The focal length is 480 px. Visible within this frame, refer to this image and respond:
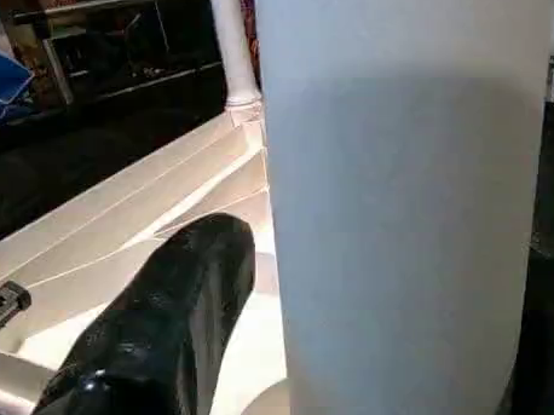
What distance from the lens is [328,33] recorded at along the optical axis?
51mm

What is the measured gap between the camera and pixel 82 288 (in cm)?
35.9

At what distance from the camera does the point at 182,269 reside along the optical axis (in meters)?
0.073

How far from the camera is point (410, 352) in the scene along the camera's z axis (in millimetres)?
62

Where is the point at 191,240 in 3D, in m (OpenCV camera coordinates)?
(-0.014, 0.005, 0.080)

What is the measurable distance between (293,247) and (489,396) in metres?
0.035

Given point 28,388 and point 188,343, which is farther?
point 28,388

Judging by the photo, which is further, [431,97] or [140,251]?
[140,251]

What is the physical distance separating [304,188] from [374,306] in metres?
0.018

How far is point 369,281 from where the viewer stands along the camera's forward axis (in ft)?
0.195

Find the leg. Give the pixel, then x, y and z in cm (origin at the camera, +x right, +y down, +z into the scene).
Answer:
[404, 206], at (1.5, 0.0, 5.5)

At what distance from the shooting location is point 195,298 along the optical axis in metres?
0.068

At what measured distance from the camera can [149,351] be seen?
5.9 cm

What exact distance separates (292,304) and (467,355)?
0.081ft

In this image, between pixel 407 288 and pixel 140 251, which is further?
pixel 140 251

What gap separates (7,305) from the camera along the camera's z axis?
0.859 ft

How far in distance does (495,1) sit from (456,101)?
0.42 inches

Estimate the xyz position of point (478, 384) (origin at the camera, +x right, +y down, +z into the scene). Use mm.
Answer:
(28, 25, 65)
